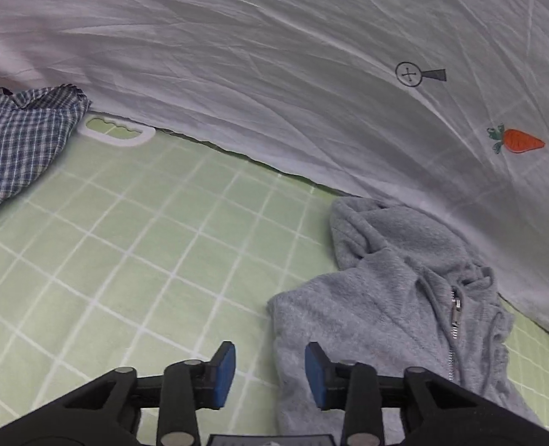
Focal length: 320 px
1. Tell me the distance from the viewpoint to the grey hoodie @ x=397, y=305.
231 millimetres
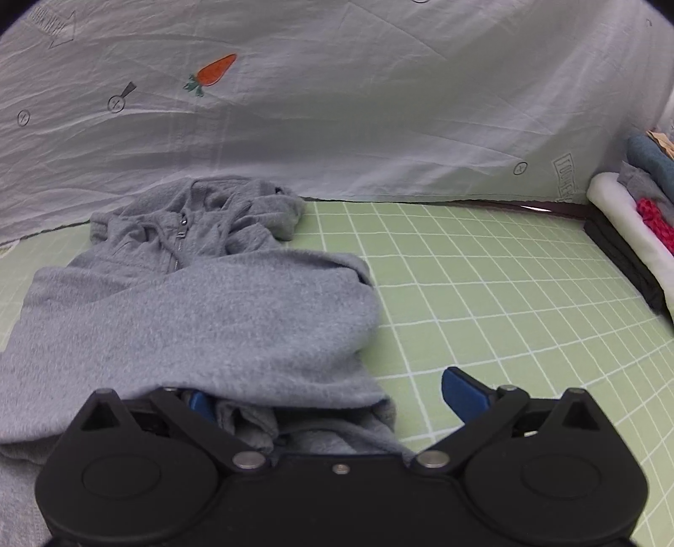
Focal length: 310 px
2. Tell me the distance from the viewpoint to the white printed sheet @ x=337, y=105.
344 millimetres
